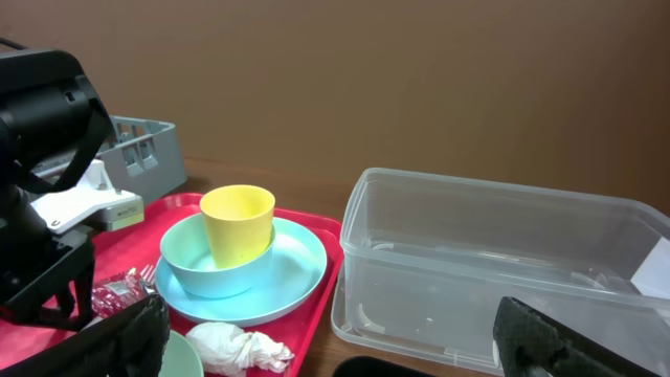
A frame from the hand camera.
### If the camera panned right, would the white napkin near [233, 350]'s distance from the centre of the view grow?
Yes

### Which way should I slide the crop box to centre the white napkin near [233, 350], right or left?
Left

